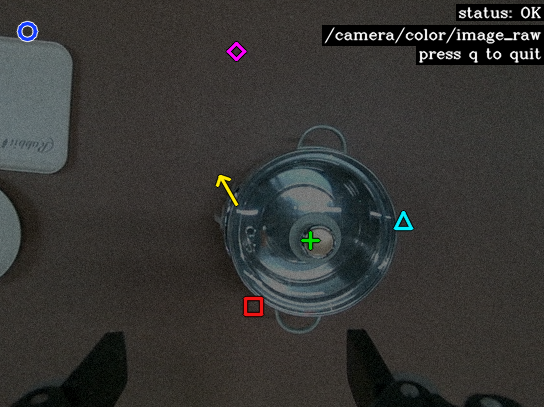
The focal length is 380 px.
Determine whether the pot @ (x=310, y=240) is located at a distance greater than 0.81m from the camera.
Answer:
no
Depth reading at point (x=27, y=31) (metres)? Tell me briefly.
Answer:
It's about 0.61m away.
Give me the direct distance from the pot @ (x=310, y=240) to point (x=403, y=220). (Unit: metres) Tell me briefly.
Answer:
I get 0.26m.
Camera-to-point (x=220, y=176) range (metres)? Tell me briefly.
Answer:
The camera is 0.65m from point (x=220, y=176).
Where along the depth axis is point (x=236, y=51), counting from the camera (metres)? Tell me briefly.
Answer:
It's roughly 0.63m from the lens.
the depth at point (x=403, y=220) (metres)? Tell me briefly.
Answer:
Approximately 0.68m.
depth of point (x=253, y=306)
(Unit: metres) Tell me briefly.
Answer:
Depth: 0.67m.
